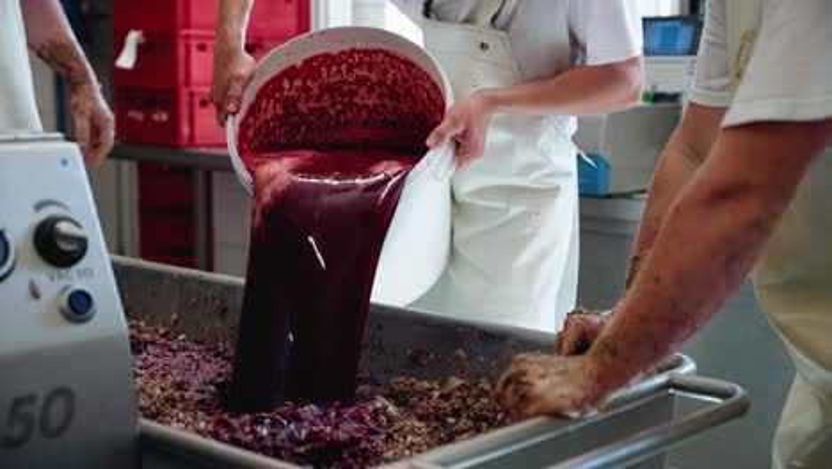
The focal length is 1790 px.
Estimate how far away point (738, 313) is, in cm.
364.3
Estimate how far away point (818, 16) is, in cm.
179.7
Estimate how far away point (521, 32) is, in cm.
285.6
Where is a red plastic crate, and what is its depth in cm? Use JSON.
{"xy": [180, 59], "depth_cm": 459.7}
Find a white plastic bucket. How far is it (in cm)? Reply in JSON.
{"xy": [424, 180], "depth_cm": 244.5}
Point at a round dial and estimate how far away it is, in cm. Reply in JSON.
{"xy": [61, 240], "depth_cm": 171.7}
